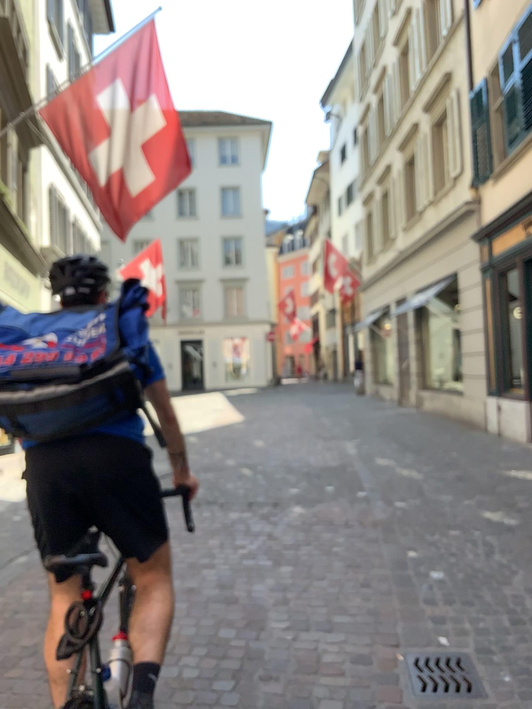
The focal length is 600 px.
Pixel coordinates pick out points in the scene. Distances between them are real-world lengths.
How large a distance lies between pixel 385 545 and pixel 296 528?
2.51ft

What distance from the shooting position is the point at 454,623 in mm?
3207

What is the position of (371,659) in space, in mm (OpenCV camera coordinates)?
(499, 1469, 2867)

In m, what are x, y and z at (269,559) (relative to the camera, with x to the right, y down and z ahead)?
(0.01, 1.45, 4.18)

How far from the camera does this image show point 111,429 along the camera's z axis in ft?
5.65

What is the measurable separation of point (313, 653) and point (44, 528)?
177 cm

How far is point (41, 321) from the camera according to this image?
6.22 ft

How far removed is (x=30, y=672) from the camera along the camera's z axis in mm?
2830

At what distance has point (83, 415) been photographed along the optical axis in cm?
162

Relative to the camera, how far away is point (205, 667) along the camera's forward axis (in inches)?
111

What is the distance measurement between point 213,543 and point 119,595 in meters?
3.02

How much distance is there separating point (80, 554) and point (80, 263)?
1055 mm

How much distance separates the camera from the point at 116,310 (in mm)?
1792

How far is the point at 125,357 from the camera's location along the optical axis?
175 cm

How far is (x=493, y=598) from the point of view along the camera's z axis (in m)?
3.50

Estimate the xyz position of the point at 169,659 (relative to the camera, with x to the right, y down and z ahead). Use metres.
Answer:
(-0.47, 1.48, 2.89)
